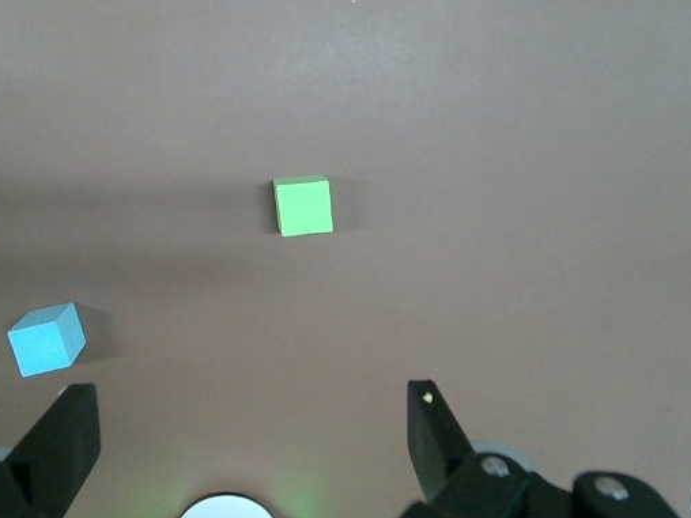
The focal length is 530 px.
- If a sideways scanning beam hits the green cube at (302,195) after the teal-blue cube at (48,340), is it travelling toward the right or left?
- right
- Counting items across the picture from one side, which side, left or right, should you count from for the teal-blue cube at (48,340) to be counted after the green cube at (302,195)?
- right
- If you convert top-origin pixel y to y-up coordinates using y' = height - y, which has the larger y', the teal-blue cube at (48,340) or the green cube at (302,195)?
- the green cube
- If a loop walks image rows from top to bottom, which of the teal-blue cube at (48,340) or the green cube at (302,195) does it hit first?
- the green cube
